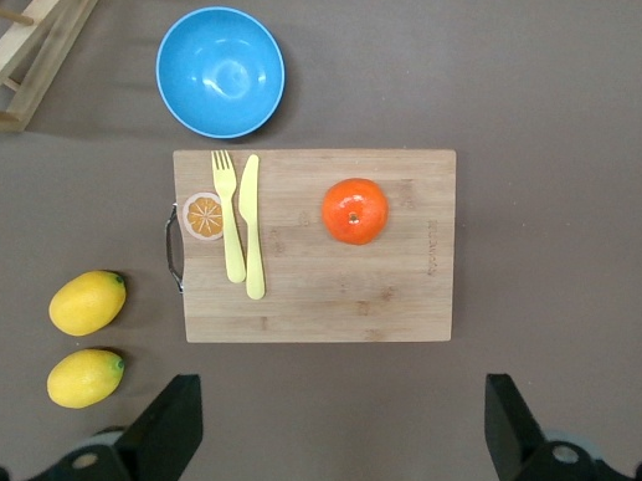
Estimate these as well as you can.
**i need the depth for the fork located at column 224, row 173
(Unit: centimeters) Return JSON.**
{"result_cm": 55.4}

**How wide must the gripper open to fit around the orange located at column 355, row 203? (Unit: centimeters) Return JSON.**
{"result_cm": 7.1}

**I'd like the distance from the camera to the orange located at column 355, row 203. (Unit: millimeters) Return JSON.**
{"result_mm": 511}

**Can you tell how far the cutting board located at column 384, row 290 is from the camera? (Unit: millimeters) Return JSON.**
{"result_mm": 585}

